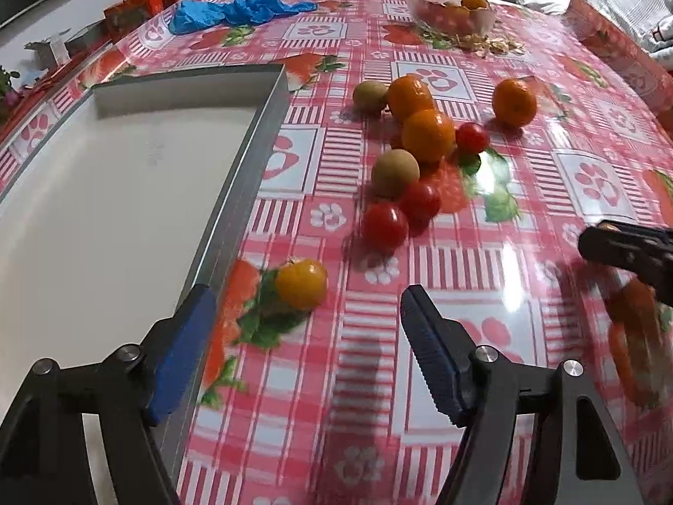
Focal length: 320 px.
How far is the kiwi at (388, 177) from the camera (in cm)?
17.7
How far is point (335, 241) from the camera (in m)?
0.17
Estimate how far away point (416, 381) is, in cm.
11.5
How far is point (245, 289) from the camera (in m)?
0.15
